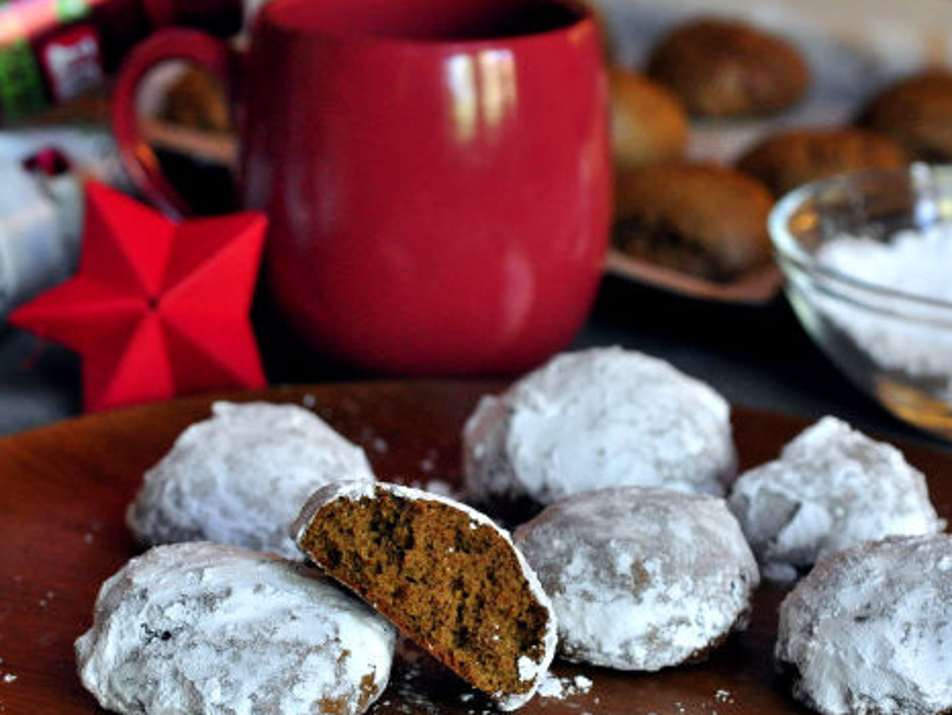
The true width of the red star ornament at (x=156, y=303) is six centimetres.
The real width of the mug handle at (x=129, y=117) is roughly three centimetres.
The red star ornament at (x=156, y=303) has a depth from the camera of fifty centimetres.
